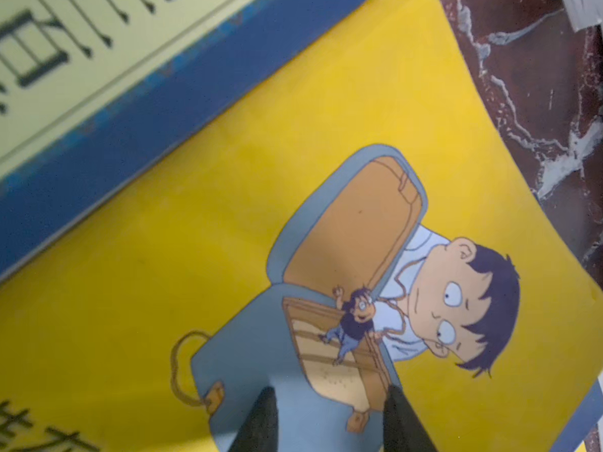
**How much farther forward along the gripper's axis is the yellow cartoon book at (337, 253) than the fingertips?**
Around 21 mm to go.

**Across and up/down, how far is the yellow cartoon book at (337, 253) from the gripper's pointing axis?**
Move 2 mm to the right and 32 mm up.

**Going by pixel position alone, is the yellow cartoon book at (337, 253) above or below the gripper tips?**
The yellow cartoon book at (337, 253) appears above the gripper tips in the photo.

